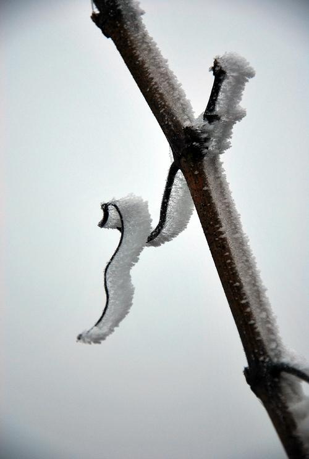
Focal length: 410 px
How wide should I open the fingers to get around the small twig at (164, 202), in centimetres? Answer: Around 0.2 centimetres across.
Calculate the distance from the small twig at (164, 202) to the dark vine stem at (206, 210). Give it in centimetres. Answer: It's about 1.9 centimetres.
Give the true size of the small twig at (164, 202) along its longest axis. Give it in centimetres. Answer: About 2.7 centimetres.
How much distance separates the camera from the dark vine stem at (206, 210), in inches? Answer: 4.7 inches, roughly.
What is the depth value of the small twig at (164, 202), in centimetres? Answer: About 13.4 centimetres from the camera.
